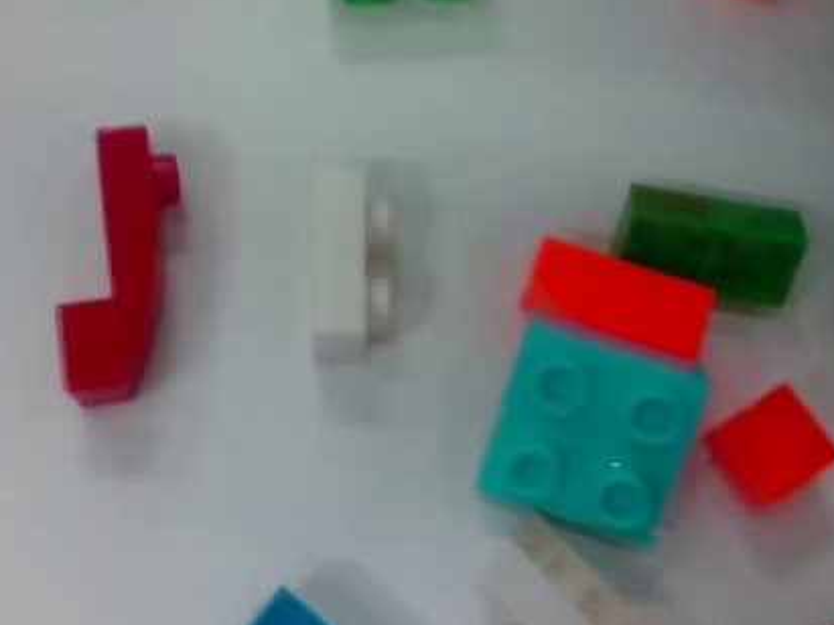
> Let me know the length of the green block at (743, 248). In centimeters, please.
3.3
